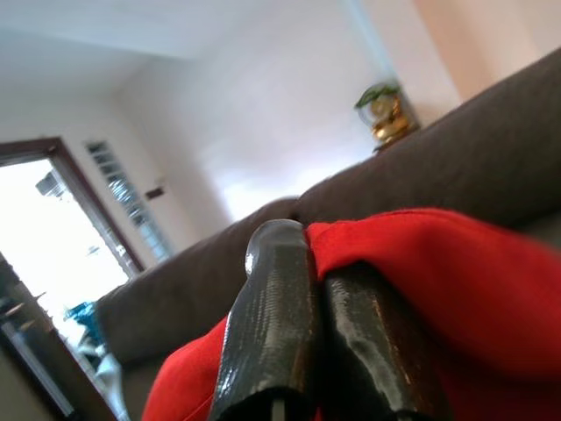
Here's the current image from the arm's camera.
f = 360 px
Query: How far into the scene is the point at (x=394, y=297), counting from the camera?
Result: 61 mm
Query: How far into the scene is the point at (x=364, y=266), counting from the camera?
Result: 65 mm
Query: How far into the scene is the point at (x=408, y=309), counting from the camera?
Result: 61 mm
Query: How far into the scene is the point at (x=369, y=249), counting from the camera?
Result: 66 mm
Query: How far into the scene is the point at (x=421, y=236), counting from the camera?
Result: 67 mm
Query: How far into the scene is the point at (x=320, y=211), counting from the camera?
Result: 707 mm
